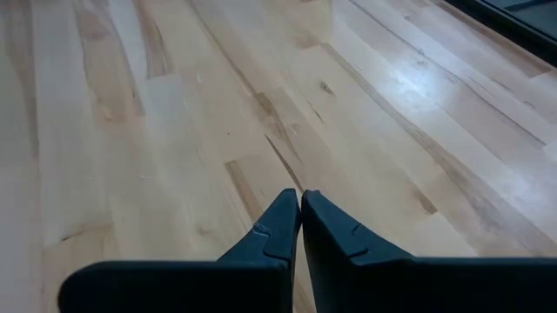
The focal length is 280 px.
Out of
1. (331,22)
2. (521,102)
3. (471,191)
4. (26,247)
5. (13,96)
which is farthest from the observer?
(331,22)

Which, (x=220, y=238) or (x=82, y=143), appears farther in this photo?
(x=82, y=143)

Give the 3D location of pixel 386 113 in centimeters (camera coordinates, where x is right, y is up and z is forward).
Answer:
(11.0, 4.4, 28.1)

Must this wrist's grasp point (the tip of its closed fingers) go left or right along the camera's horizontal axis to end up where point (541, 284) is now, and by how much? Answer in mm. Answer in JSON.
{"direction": "right", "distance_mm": 23}

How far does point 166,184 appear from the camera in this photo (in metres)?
0.223

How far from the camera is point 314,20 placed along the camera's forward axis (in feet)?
1.242

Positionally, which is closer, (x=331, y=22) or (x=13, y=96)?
(x=13, y=96)

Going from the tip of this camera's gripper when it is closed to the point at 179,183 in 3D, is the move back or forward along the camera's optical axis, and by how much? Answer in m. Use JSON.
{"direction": "forward", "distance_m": 0.115}

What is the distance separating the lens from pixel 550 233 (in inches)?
8.44

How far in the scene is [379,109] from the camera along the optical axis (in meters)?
0.284

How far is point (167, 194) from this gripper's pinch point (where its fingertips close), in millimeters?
145

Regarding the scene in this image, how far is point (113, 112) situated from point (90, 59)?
0.311ft

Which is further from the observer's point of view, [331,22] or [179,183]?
[331,22]

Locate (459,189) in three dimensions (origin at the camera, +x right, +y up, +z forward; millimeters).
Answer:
(153, -27, 234)

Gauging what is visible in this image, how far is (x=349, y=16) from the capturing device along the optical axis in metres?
0.388

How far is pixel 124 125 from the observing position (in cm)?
25.6

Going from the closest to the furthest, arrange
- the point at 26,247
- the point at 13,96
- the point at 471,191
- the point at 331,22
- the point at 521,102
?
the point at 26,247
the point at 471,191
the point at 13,96
the point at 521,102
the point at 331,22

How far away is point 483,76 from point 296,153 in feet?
0.832

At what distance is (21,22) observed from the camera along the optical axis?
0.343 meters

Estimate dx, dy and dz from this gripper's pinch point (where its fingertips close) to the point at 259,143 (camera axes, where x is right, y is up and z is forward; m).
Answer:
(-0.026, 0.031, 0.143)

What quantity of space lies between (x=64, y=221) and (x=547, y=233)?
1.185ft

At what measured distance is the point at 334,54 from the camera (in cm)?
33.6

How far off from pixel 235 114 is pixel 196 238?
12.3 cm

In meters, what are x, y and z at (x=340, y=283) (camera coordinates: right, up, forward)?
(0.015, -0.029, 0.064)

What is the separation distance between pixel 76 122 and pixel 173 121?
0.088 metres

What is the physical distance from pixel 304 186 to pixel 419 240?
3.68 inches

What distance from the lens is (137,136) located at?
0.820ft
